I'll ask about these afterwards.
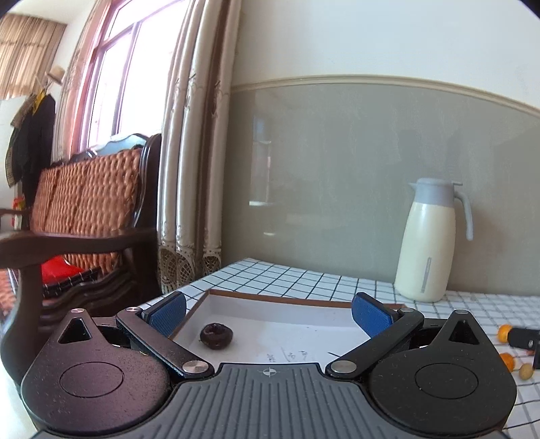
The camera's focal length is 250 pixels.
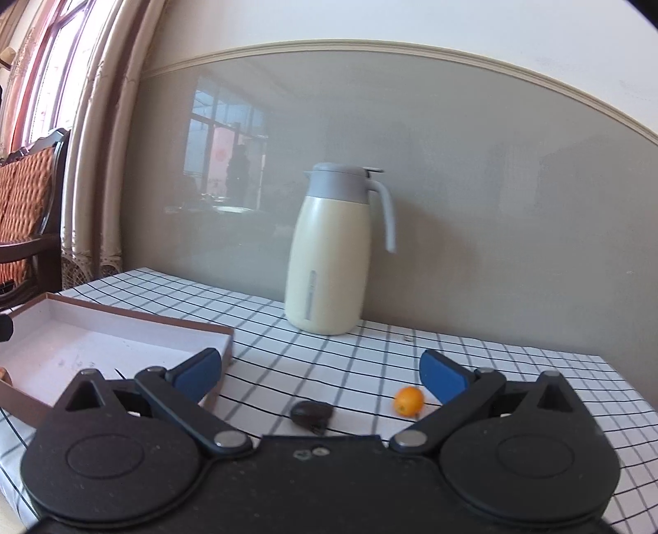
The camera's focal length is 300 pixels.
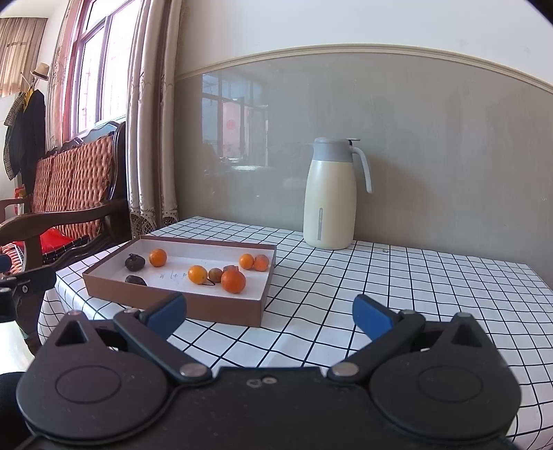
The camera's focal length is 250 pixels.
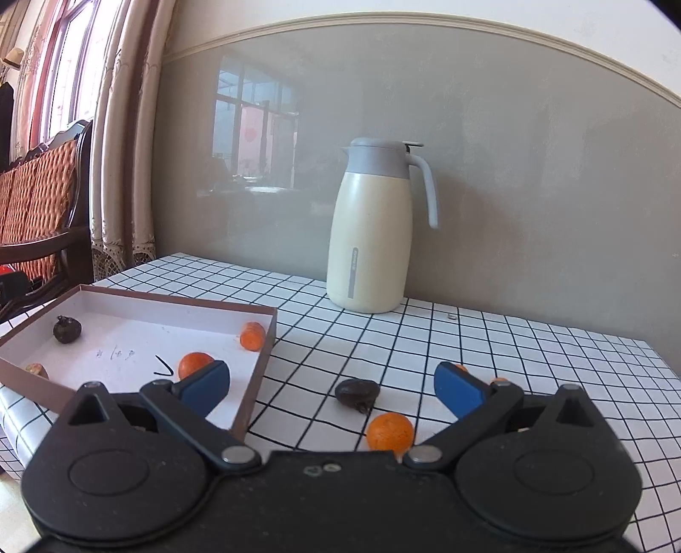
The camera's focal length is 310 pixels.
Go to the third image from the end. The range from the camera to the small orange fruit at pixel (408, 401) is 301 millimeters.
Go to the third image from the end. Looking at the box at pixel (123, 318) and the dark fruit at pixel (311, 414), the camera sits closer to the dark fruit.
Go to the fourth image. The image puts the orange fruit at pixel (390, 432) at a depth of 229 millimeters.
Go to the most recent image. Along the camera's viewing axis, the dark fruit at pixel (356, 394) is 285 millimeters out.
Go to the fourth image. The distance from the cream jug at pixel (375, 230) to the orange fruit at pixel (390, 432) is 303 millimeters.
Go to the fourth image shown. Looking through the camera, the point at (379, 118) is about 526 millimeters away.
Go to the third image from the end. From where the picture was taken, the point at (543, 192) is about 468 millimeters away.
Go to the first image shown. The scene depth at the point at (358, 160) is 627 millimeters.
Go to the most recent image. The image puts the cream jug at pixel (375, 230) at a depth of 457 millimeters.
